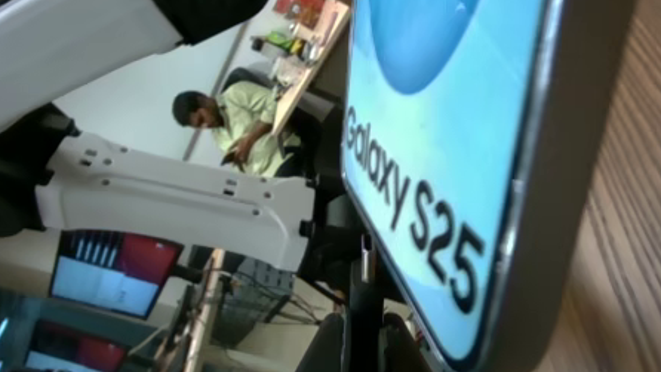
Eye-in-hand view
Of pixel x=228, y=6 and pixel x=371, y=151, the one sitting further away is pixel x=228, y=6.
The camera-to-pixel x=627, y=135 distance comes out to 0.331 meters.
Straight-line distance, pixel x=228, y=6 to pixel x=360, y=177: 0.179 meters.
